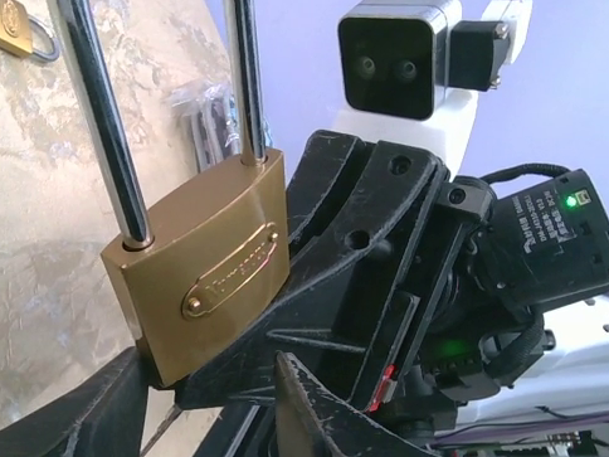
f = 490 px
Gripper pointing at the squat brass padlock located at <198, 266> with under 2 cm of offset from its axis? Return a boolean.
False
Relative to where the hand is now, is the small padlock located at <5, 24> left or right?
Left
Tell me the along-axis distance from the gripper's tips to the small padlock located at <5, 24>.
9.2 in
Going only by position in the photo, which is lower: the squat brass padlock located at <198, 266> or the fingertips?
The fingertips
